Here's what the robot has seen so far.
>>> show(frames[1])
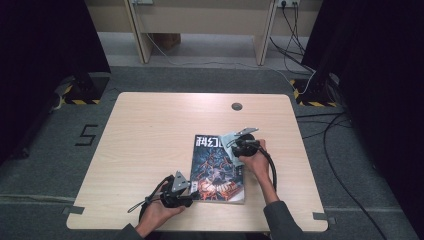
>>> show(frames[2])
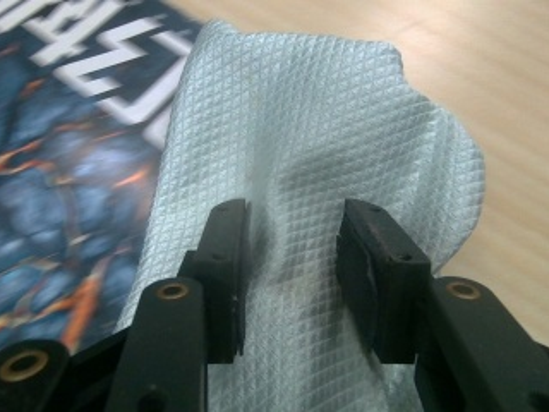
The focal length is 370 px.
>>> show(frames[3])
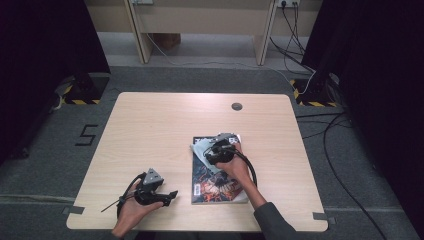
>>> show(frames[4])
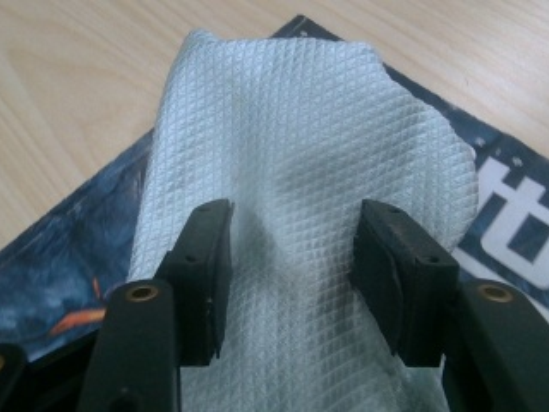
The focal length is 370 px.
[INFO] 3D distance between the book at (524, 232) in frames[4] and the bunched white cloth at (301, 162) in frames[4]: 8.4cm.
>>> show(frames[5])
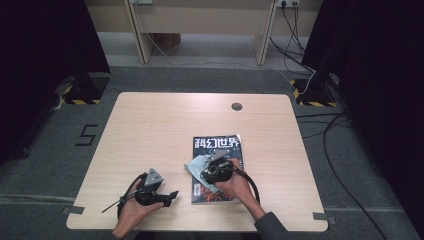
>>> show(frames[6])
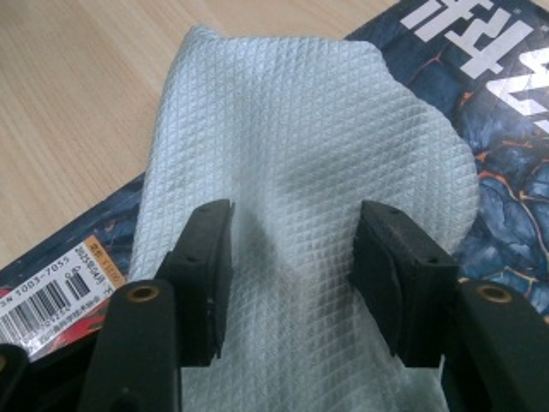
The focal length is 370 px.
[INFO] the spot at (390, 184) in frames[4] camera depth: 9.8cm.
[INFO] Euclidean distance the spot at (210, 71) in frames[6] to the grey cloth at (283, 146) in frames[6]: 2.9cm.
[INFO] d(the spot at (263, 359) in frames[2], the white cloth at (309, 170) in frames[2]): 4.9cm.
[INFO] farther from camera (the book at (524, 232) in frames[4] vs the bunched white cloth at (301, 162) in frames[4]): The book.
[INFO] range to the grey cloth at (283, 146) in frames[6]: 9.5cm.
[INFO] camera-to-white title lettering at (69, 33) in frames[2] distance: 14.4cm.
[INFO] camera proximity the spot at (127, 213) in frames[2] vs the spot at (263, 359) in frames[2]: The spot at (263, 359) in frames[2].
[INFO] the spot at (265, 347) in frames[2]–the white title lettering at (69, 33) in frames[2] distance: 14.1cm.
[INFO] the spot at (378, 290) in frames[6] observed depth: 7.8cm.
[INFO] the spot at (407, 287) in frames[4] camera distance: 6.9cm.
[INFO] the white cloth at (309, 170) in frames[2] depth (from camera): 10.0cm.
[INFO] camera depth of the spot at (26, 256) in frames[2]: 10.8cm.
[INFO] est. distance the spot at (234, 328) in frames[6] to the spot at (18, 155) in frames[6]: 10.9cm.
